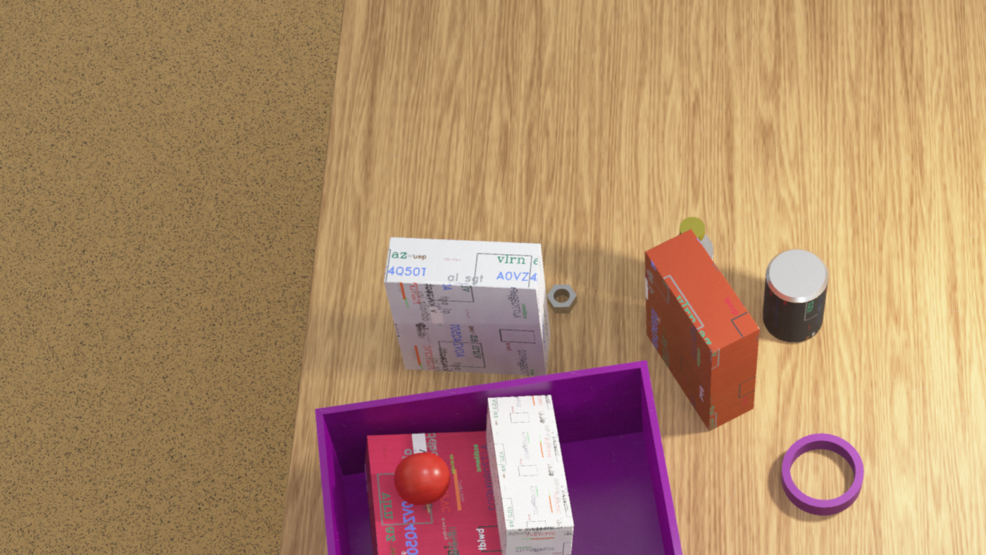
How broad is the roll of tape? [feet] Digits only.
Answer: 0.3
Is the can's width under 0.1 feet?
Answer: No.
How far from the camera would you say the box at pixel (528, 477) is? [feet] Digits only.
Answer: 7.3
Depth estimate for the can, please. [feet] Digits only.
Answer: 7.9
